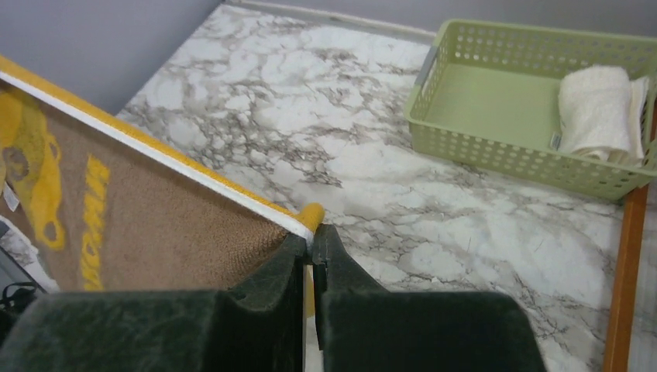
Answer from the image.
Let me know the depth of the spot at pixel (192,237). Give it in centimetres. The z-distance from the camera to the spot at pixel (192,237) is 18.2 centimetres.
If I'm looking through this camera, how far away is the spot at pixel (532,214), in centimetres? From where the picture was taken, the spot at pixel (532,214) is about 43.6 centimetres away.
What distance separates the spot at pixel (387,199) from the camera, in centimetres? The z-distance from the camera to the spot at pixel (387,199) is 49.1 centimetres.
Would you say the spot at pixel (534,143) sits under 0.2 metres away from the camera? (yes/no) No.
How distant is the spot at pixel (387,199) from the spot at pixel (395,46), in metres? The Euclidean distance from the spot at pixel (395,46) to the spot at pixel (387,199) measures 0.323 metres.
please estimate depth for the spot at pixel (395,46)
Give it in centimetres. Along the camera's viewing axis, the spot at pixel (395,46) is 63.5 centimetres out.
